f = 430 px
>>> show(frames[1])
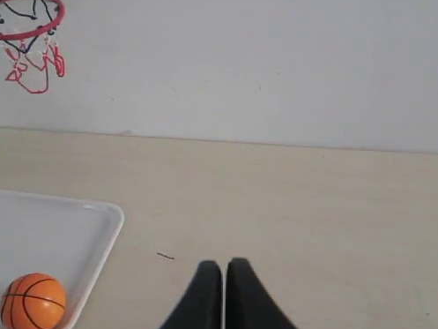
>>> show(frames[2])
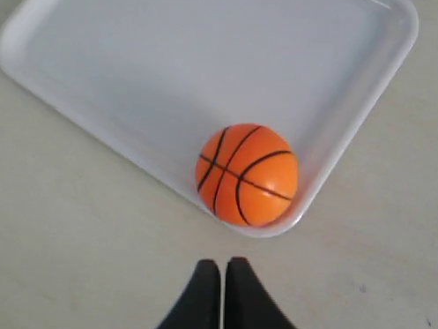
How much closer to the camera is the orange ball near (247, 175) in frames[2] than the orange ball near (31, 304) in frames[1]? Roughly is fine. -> 18 cm
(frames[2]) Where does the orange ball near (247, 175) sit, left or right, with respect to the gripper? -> right
